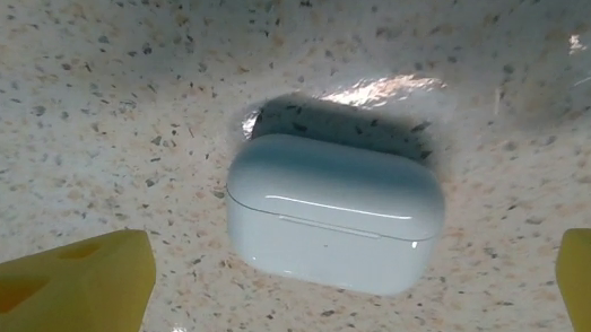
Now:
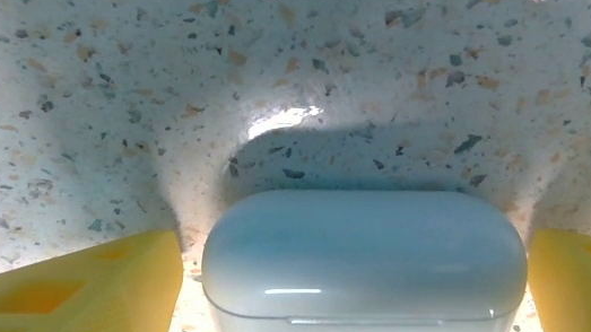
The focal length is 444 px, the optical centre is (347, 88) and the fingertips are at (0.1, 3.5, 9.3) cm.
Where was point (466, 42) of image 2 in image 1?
[427, 56]
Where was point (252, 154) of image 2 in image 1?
[274, 107]
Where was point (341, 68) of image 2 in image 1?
[343, 59]
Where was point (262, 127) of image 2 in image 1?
[284, 89]
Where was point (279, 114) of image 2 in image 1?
[297, 83]
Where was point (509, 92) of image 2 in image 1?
[452, 94]
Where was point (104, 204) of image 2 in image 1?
[166, 126]
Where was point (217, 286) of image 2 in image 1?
[236, 187]
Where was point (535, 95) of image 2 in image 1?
[469, 100]
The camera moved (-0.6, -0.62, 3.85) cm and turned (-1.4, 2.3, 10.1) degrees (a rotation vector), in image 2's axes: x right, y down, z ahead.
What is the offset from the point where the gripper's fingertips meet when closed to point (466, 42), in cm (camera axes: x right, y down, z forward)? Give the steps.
Same point in image 1: (427, 56)
Lens distortion: small
Without the rotation = (427, 56) rotated by (1.4, -2.3, -10.1) degrees = (401, 33)
Parallax in x = 401 - 466 = -65 px
Pixels from centre = 401 - 347 = 54 px
Depth = (focal length * move right - pixels from centre * move ahead) / parallax = (444 * (-0.6) - 54 * 3.85) / (-65) = (-266.4 - 207.9) / (-65) = -474.3 / (-65) = 7.3 cm
Right of the camera = (x - centre x) * depth / focal length = (466 - 347) * 7.3 / 444 = 2.0 cm
Down from the camera = (y - centre y) * depth / focal length = (42 - 88) * 7.3 / 444 = -0.8 cm
From the fingertips = (right, down, depth) - fingertips = (2.0, -0.8, 7.3) - (0.1, 3.5, 9.3) = (1.9, -4.3, -2.0) cm
Would the fingertips close on that exact spot? no
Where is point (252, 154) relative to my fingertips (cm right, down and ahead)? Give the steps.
Same point in image 1: (274, 107)
Lens distortion: small
Without the rotation = (274, 107) rotated by (1.4, -2.3, -10.1) degrees = (259, 110)
Parallax in y = 110 - 154 = -44 px
Pixels from centre = 110 - 88 = 22 px
Depth = (focal length * move down - pixels from centre * move ahead) / parallax = (444 * (-0.62) - 22 * 3.85) / (-44) = (-275.28 - 84.7) / (-44) = -359.98 / (-44) = 8.2 cm
Right of the camera = (x - centre x) * depth / focal length = (252 - 347) * 8.2 / 444 = -1.8 cm
Down from the camera = (y - centre y) * depth / focal length = (154 - 88) * 8.2 / 444 = 1.2 cm
From the fingertips = (right, down, depth) - fingertips = (-1.8, 1.2, 8.2) - (0.1, 3.5, 9.3) = (-1.9, -2.3, -1.1) cm
Would the fingertips close on that exact spot? no
